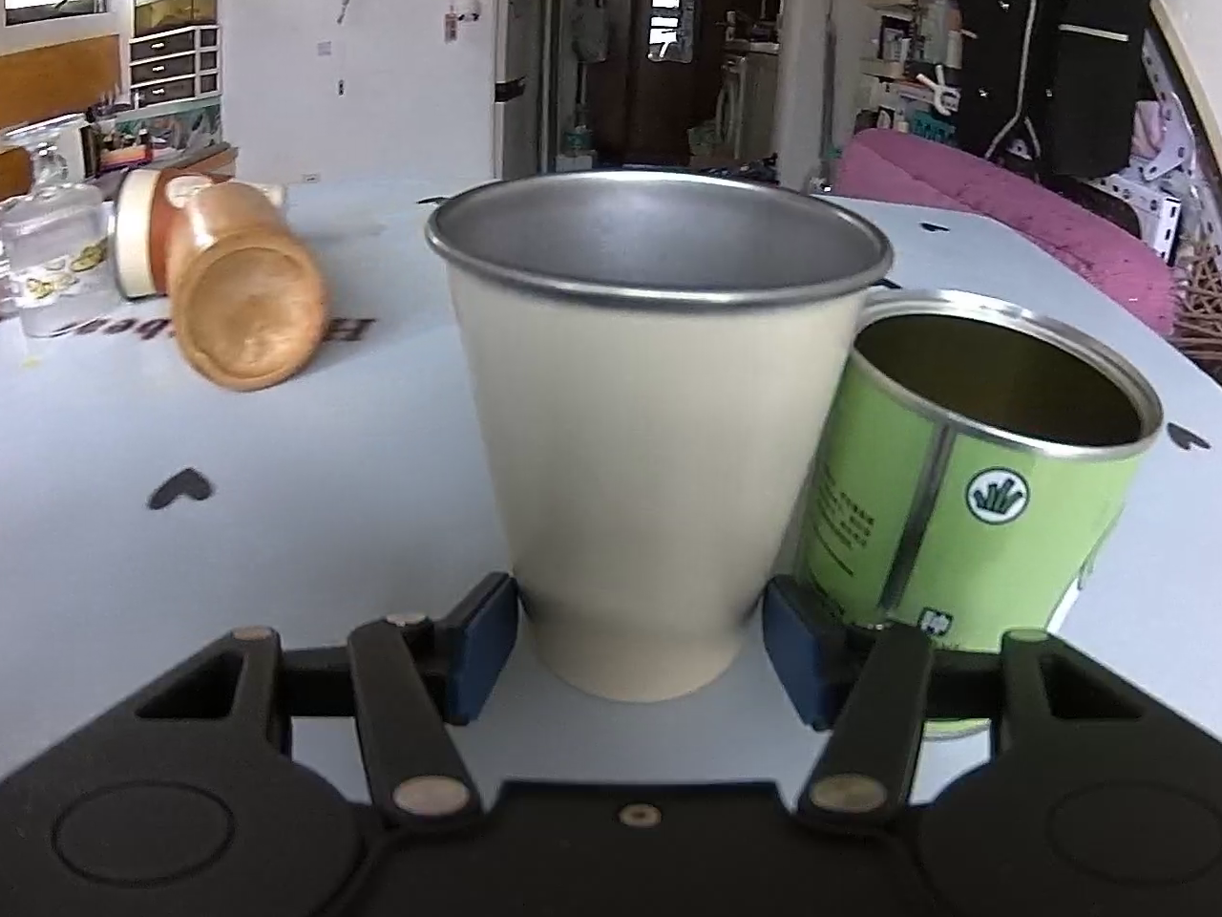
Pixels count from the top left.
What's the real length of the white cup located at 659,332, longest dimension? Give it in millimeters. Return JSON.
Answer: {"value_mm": 87}
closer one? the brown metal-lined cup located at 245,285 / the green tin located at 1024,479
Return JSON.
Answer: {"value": "green tin"}
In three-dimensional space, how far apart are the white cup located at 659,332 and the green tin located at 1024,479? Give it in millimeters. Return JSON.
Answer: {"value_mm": 63}
